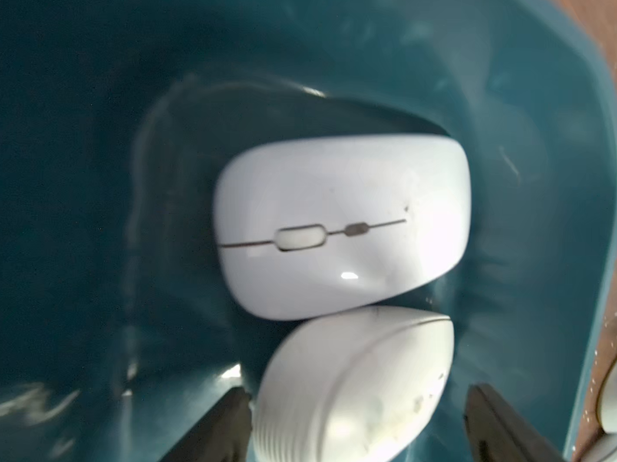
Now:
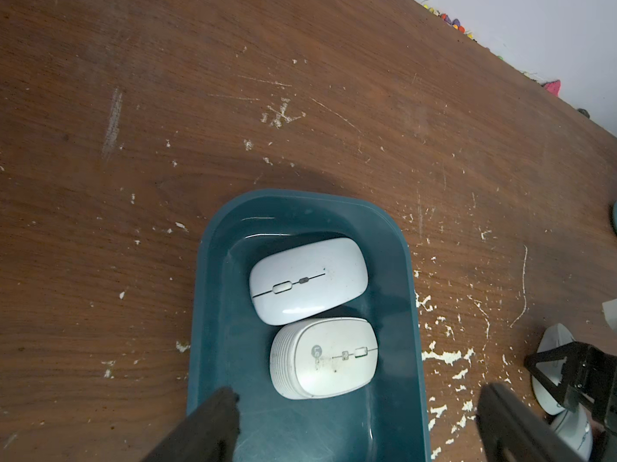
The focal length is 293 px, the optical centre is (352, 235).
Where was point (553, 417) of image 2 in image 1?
[608, 436]
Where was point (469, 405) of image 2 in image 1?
hidden
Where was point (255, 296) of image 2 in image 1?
[228, 246]
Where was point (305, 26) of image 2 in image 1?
out of view
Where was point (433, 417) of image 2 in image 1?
hidden
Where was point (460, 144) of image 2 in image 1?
out of view
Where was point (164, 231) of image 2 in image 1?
out of view
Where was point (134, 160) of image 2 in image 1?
out of view
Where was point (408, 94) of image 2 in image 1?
out of view
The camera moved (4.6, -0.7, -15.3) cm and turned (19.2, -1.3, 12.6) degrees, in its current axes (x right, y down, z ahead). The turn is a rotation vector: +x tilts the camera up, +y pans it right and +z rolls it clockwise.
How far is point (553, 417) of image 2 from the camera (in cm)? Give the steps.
Match in image 1: (608, 436)
Lens distortion: small, but non-square pixels can throw off triangulation
Depth by eye ≈ 37.4 cm
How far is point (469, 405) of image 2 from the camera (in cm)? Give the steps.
Match in image 1: hidden, so can't triangulate
Depth by eye ≈ 32.3 cm
